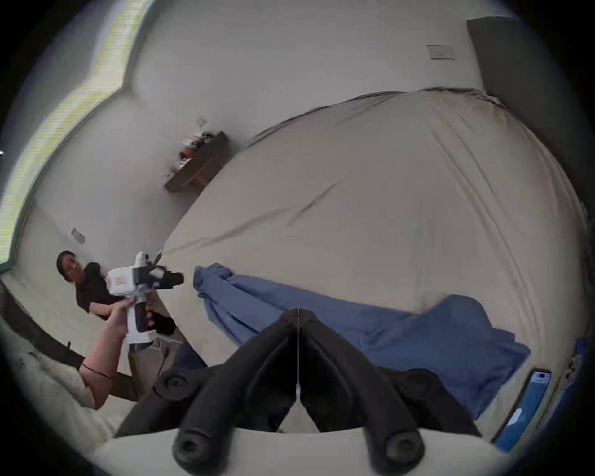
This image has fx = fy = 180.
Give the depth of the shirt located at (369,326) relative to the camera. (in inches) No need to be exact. approximately 9 in
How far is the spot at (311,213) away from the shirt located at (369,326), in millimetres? approximately 292 mm
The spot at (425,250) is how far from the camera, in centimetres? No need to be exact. approximately 25 cm
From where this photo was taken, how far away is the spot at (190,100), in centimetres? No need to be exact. approximately 122 cm
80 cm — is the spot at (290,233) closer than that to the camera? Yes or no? yes
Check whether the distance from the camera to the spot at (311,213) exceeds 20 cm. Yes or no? yes
